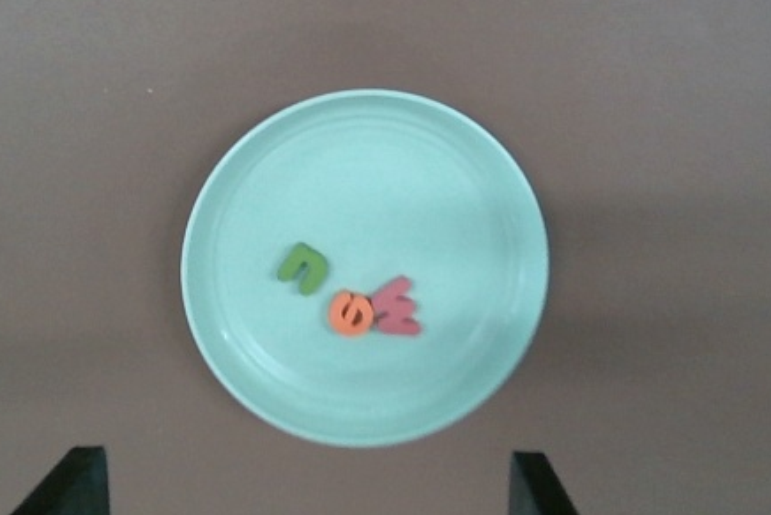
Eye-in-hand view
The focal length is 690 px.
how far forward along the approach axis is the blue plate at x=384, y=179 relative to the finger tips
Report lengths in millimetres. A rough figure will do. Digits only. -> 224
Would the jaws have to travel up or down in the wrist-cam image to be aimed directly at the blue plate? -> up
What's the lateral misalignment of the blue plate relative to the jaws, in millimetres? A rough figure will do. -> right by 27
